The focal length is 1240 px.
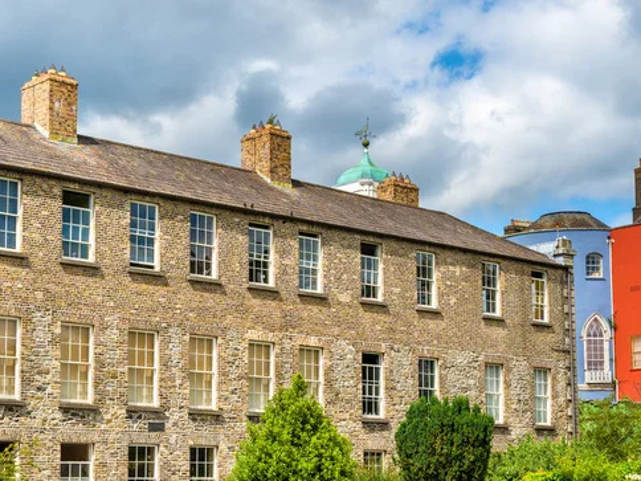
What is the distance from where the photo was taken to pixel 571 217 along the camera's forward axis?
5772 centimetres

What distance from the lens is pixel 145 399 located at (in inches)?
1264

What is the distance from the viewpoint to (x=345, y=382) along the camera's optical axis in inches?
1448

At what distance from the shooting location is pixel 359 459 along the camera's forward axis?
3669 cm

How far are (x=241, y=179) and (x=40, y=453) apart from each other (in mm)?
11755

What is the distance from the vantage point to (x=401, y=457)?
108ft

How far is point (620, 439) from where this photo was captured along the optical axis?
133 feet

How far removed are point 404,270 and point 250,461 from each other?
41.5ft

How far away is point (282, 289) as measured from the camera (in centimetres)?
3565

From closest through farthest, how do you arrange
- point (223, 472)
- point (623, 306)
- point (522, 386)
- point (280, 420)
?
1. point (280, 420)
2. point (223, 472)
3. point (522, 386)
4. point (623, 306)

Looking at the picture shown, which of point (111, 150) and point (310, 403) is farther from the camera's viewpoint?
point (111, 150)

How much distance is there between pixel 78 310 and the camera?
101ft

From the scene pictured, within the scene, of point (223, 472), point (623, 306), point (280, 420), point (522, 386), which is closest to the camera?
point (280, 420)

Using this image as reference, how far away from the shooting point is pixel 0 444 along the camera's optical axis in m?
29.0

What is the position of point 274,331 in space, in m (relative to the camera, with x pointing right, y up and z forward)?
(-1.30, -2.60, 35.21)

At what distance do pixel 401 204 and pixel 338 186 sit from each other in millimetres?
27584

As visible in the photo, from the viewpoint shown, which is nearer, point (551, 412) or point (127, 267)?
point (127, 267)

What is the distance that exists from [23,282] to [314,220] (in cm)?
986

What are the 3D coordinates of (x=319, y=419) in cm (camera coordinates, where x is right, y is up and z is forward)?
(-2, -414, 2867)

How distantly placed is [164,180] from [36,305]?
229 inches

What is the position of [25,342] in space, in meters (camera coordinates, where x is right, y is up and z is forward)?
(-7.07, -2.45, 29.70)

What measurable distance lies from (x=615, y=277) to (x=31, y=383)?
1176 inches
